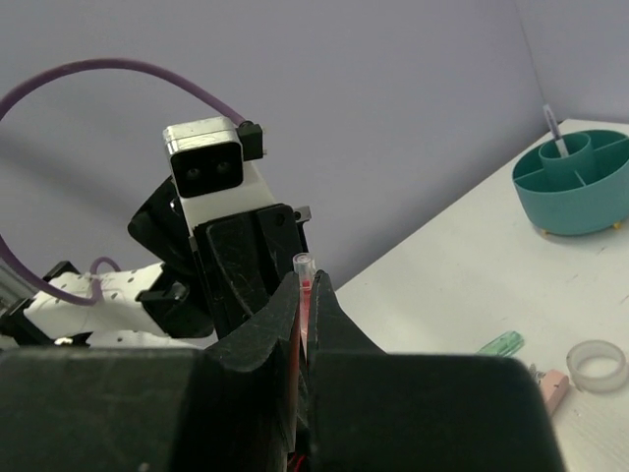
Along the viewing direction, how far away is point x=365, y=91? It's roughly 705 millimetres from the lens.
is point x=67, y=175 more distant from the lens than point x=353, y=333 Yes.
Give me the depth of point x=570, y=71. 722 millimetres, roughly.
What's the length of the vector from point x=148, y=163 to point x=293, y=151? 247 millimetres or so.
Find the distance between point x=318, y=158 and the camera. Maybe 723 millimetres.
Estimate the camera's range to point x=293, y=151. Maybe 704 millimetres.
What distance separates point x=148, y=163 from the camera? The camera is 641 millimetres from point x=148, y=163.
